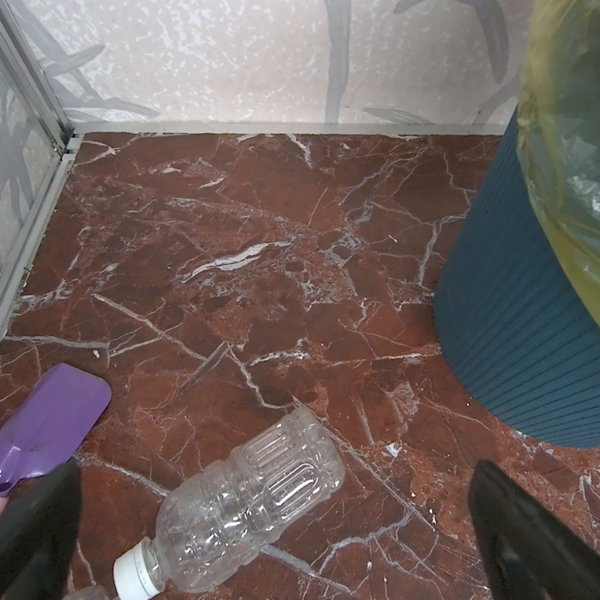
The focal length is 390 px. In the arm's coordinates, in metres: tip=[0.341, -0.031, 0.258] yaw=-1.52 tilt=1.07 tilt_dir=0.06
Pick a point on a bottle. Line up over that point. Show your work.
Bottle: at (231, 508)
Spot straight below the gripper: (280, 524)
Error right in the picture ≈ -0.032 m
Error up in the picture ≈ 0.008 m
Picture right, in the arm's axes = (cos(yaw), sin(yaw)) = (cos(-1.52), sin(-1.52)) = (0.051, -0.999)
Picture up, in the arm's axes = (-sin(yaw), cos(yaw)) = (0.999, 0.051)
Move = error right · picture right + error up · picture up = -0.032 · (0.051, -0.999) + 0.008 · (0.999, 0.051) = (0.006, 0.032) m
Target = tip + move = (0.341, -0.031) + (0.006, 0.032) = (0.347, 0.001) m
Distance to move = √(0.006² + 0.032²) = 0.033 m
Lined up to begin with (within 0.02 m)? 0.033 ≥ 0.02, so no
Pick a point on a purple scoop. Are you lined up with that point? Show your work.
Purple scoop: at (40, 437)
Spot straight below the gripper: (280, 524)
Error right in the picture ≈ -0.191 m
Error up in the picture ≈ 0.056 m
Picture right, in the arm's axes = (cos(yaw), sin(yaw)) = (cos(-1.52), sin(-1.52)) = (0.051, -0.999)
Picture up, in the arm's axes = (-sin(yaw), cos(yaw)) = (0.999, 0.051)
Move = error right · picture right + error up · picture up = -0.191 · (0.051, -0.999) + 0.056 · (0.999, 0.051) = (0.046, 0.194) m
Target = tip + move = (0.341, -0.031) + (0.046, 0.194) = (0.387, 0.163) m
Distance to move = √(0.046² + 0.194²) = 0.199 m
Lined up (within 0.02 m)? 0.199 ≥ 0.02, so no
